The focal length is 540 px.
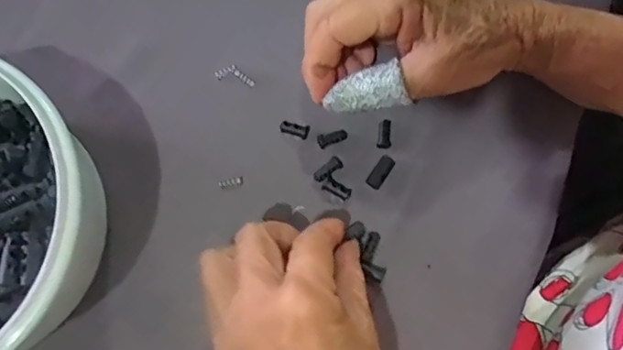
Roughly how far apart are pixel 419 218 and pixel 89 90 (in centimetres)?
21.4

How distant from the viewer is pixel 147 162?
32.4 cm

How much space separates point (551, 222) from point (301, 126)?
0.155m

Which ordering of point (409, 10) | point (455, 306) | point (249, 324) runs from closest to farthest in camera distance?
point (249, 324)
point (409, 10)
point (455, 306)

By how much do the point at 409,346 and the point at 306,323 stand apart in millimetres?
98

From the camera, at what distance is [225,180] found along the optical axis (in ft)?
1.046

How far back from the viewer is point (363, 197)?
1.033 ft

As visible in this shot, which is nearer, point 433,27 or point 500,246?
point 433,27

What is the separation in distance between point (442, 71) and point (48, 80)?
0.775 ft

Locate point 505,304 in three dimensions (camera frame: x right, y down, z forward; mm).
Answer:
(110, 74, 308)

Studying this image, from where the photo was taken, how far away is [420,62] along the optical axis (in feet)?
0.882

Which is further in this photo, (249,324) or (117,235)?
(117,235)

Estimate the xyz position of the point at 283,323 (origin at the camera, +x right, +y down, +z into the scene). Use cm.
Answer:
(-1.2, 6.3, 22.9)

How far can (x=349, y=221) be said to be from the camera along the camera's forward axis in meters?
0.312

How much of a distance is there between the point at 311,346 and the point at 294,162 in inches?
4.87

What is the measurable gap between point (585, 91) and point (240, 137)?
7.92 inches

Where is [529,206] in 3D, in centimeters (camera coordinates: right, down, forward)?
(12.5, 1.8, 31.1)

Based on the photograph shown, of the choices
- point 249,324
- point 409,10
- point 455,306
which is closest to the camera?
point 249,324

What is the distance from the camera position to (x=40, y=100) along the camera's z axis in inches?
9.95

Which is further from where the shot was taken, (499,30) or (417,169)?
(417,169)

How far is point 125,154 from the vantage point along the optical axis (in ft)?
1.060

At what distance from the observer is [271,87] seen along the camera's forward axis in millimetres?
327

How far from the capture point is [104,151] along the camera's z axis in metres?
0.323
